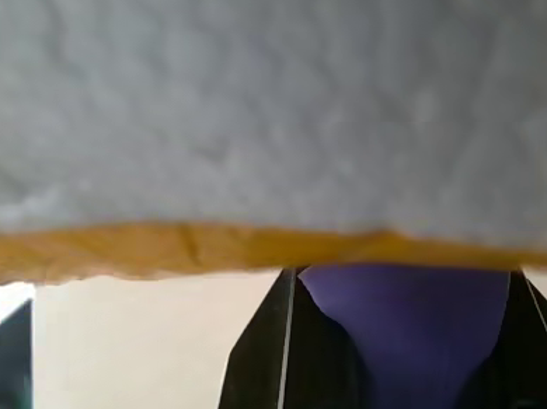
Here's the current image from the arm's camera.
the spot at (x=278, y=357) range from camera	6.1 cm
the spot at (x=216, y=137) range from camera	6.1 cm
the spot at (x=407, y=334) range from camera	6.3 cm
the spot at (x=227, y=157) range from camera	6.2 cm
the spot at (x=341, y=356) range from camera	6.3 cm
the spot at (x=375, y=282) range from camera	6.4 cm
the spot at (x=385, y=348) distance from viewpoint	6.4 cm
